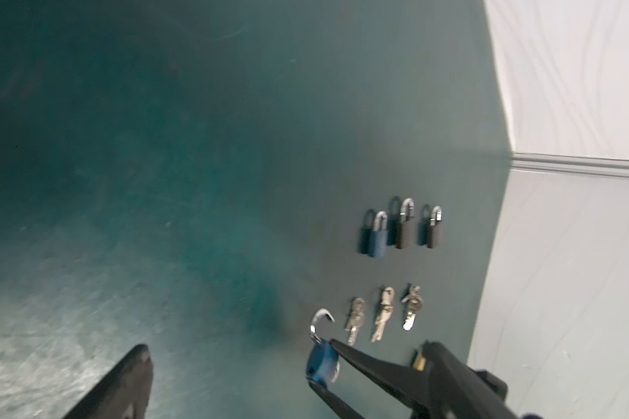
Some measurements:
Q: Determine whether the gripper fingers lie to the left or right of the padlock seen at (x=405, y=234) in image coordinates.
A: Left.
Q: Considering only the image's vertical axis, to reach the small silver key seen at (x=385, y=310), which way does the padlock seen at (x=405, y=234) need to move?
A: Down.
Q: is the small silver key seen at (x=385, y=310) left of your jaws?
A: No.
